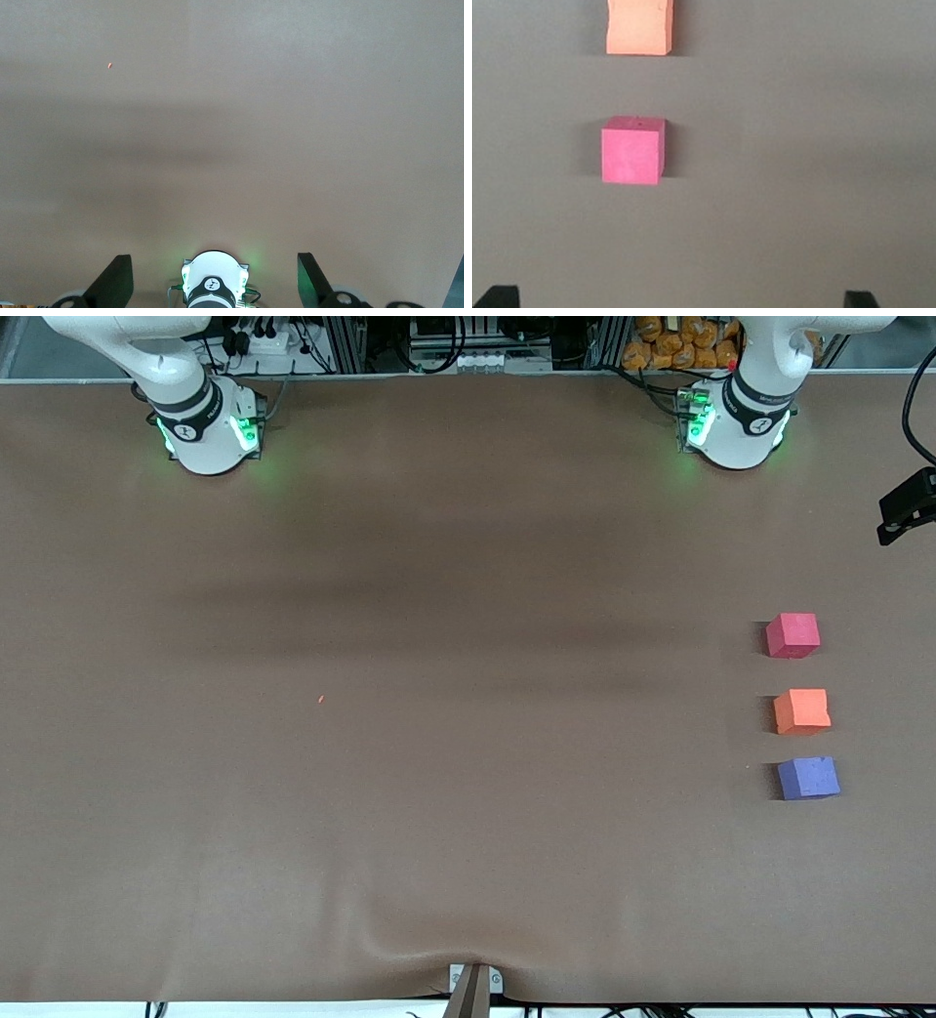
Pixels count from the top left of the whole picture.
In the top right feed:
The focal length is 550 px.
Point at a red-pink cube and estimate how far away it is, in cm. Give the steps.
Location: (634, 151)
Opposite edges: (601, 150), (665, 150)
Apparent span = 665 - 601 = 64 px
Actual span ~ 6.6 cm
Depth = focal length * actual span / apparent span = 550 * 6.6 / 64 = 56.7 cm
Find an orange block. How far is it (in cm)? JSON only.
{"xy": [639, 23], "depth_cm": 54.3}
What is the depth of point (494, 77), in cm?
61.6
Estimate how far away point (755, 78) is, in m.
0.61
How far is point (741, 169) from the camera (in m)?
0.64
